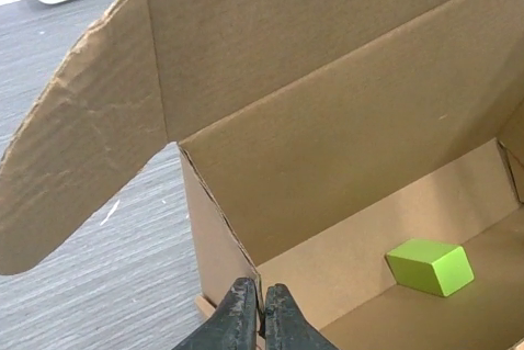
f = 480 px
- From this view, does the small green block at <429, 264> appear wider than 80 millimetres?
A: No
B: Yes
- A
- Please state whether the box at <394, 108> is down or up from the small green block at <429, 264> in the image frame.
A: down
B: up
- B
